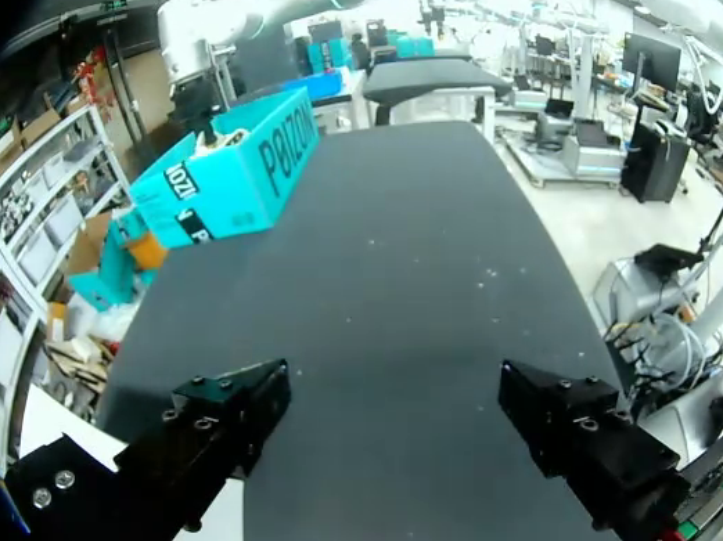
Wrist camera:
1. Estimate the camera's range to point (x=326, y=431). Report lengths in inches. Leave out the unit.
9
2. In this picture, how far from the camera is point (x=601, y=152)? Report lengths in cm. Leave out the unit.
131
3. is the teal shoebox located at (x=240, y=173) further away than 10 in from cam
Yep.
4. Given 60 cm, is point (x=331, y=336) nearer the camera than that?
Yep.
